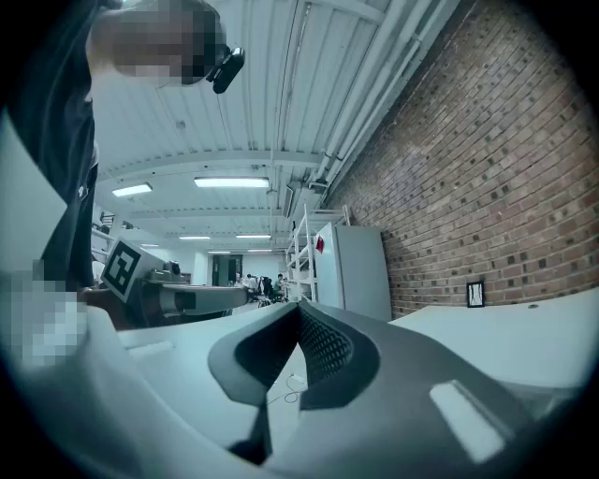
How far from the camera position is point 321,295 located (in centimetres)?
137.9

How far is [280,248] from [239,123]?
139.57 inches

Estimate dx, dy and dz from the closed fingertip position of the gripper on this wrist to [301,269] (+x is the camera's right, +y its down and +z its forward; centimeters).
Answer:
(7.2, 63.3, 262.5)

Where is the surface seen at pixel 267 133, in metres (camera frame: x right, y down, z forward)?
(-0.439, -1.431, 1.705)

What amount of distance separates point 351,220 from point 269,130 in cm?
172.6

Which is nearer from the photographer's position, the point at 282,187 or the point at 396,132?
the point at 396,132

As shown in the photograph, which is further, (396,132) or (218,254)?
(218,254)

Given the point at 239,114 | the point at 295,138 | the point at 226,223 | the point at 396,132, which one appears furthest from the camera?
the point at 226,223

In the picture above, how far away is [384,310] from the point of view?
1.082 m

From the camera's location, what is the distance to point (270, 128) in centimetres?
164.1

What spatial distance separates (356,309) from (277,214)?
3131 mm

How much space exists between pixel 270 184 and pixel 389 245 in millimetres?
2206

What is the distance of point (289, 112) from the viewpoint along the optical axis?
1.432 metres

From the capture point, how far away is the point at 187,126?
53.05 inches

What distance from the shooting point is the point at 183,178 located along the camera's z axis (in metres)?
2.275

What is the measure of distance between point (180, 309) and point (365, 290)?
1276 millimetres

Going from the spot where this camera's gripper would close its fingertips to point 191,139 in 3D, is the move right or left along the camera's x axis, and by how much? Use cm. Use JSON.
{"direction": "left", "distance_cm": 158.3}

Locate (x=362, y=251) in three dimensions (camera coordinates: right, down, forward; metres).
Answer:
(0.580, 0.145, 1.206)

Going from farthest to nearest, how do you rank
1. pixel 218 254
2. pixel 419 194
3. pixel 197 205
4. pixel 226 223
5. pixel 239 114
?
pixel 218 254 > pixel 226 223 > pixel 197 205 > pixel 239 114 > pixel 419 194

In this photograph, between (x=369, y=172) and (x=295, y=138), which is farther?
(x=295, y=138)

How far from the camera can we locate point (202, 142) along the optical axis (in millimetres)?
1656

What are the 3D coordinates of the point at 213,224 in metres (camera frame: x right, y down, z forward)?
(-2.648, -0.319, 4.025)

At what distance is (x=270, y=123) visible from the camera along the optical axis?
1.570m

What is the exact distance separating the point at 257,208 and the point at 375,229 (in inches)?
121.54

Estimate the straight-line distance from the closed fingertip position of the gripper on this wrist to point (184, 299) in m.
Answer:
0.118

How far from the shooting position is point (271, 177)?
7.963 ft

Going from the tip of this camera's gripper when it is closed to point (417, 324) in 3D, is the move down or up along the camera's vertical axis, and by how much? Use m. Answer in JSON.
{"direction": "down", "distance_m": 0.443}
